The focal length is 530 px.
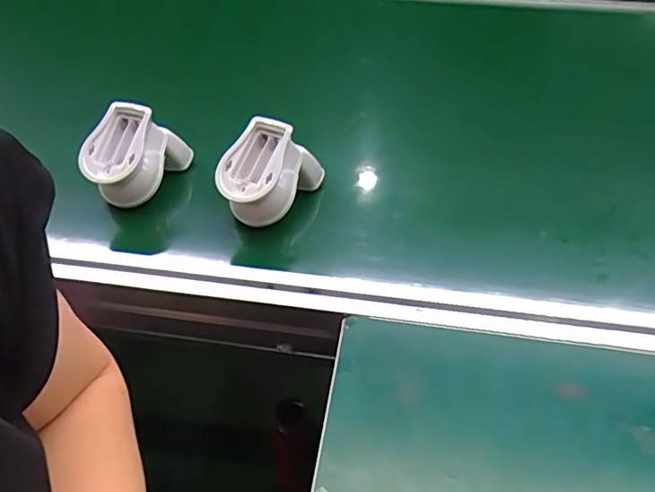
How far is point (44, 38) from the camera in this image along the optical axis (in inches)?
48.68

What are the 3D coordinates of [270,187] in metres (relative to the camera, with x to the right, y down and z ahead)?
(-0.051, -0.053, 0.480)

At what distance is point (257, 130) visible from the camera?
1.676ft

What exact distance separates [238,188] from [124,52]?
0.87 m

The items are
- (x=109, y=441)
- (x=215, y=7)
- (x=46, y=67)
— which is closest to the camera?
(x=109, y=441)

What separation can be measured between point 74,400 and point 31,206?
0.14 metres

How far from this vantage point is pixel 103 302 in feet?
1.58

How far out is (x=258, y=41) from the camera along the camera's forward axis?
975 mm

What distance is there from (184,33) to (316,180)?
727mm

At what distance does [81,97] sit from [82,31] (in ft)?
0.49

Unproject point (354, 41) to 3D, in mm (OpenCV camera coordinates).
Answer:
(39, -287, 748)

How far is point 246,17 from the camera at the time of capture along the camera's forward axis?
100.4cm

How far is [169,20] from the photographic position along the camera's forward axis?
112.6 centimetres

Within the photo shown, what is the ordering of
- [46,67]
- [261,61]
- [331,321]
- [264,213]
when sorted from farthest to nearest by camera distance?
[46,67] > [261,61] > [264,213] > [331,321]

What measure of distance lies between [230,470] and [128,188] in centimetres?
59.0

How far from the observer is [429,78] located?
0.75m

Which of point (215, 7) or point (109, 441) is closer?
point (109, 441)

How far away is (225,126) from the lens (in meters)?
1.11

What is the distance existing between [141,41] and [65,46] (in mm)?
205

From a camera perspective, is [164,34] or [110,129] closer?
[110,129]

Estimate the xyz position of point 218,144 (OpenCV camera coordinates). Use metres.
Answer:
(-0.233, -0.218, 1.137)

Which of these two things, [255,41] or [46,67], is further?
[46,67]

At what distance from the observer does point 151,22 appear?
45.50 inches
